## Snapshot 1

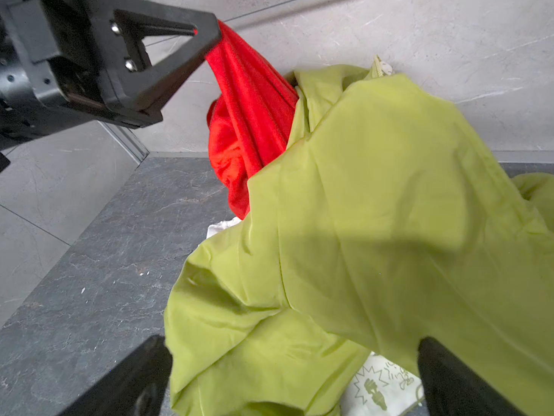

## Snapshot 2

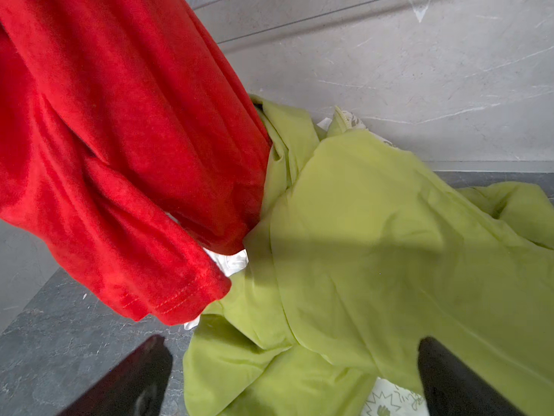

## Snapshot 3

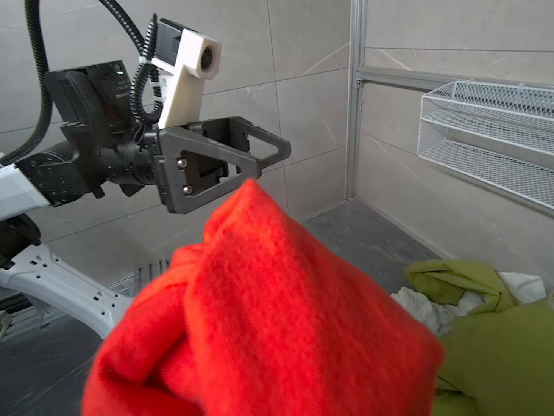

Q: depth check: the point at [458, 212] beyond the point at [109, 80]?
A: yes
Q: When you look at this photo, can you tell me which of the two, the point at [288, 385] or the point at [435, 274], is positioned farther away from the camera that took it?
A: the point at [435, 274]
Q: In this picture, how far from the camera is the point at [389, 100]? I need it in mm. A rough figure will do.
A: 740 mm
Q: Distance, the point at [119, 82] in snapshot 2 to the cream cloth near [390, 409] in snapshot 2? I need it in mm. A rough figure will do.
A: 316 mm
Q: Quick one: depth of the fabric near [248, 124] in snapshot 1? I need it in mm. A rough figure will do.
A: 225 mm
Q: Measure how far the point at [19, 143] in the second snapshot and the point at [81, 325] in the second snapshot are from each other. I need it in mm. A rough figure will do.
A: 437 mm
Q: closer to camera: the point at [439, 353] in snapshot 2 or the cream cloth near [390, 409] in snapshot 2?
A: the point at [439, 353] in snapshot 2
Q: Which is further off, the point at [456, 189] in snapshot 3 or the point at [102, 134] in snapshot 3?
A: the point at [456, 189] in snapshot 3
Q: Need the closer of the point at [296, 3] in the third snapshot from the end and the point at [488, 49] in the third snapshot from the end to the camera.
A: the point at [488, 49] in the third snapshot from the end
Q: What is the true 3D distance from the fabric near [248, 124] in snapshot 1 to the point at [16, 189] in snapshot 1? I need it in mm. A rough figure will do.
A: 640 mm
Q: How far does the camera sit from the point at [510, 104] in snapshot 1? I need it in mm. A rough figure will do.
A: 304 mm
